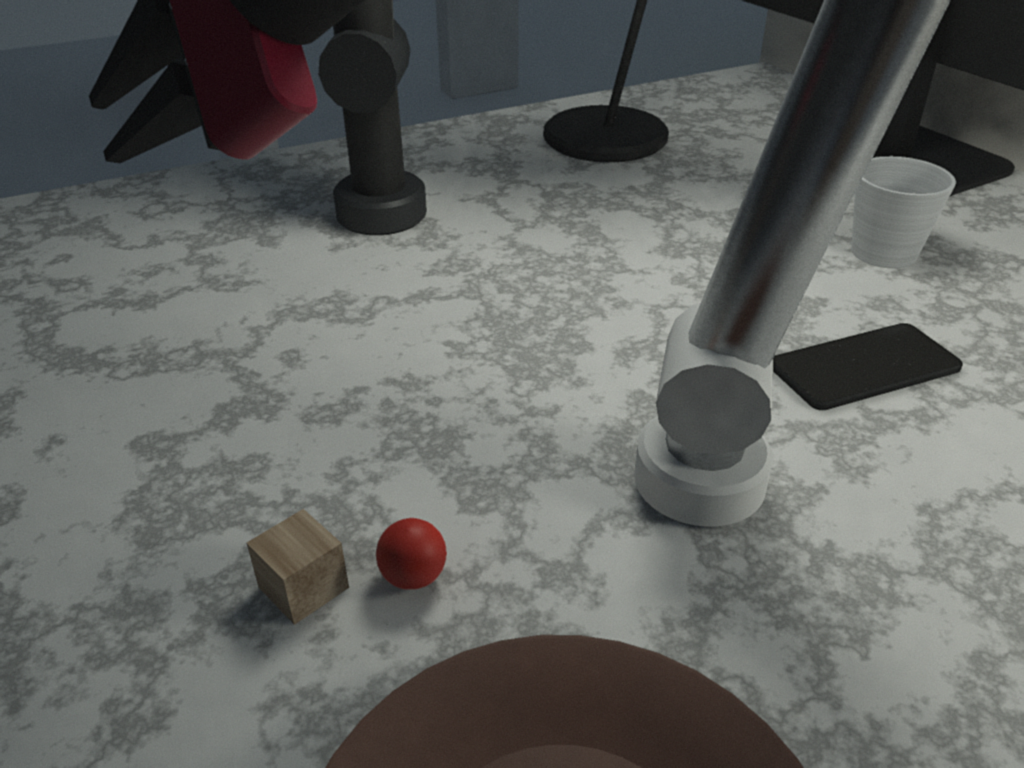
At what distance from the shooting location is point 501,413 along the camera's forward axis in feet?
2.179

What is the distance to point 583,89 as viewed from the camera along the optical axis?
143.34 inches

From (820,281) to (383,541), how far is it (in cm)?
50.4

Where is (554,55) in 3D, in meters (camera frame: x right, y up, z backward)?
(0.192, 1.485, -4.010)

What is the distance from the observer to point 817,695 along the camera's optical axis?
471 mm

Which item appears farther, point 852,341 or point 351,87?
point 351,87

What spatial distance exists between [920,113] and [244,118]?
0.815 meters

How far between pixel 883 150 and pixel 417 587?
798mm

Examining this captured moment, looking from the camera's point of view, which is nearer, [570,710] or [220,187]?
[570,710]

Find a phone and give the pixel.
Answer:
[864,365]

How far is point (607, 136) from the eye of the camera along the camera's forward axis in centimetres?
105.4

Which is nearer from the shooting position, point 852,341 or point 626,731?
point 626,731

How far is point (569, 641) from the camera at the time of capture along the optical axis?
471 millimetres

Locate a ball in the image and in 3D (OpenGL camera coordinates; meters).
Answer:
(411,553), at (-0.057, -0.096, -0.505)

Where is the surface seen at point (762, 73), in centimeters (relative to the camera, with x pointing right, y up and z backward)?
(36.5, 45.2, -129.2)

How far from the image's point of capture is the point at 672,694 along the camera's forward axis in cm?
45.1

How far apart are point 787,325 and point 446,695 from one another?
0.903 feet

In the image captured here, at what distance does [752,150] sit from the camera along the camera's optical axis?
41.86 inches

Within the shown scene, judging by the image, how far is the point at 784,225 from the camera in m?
0.454
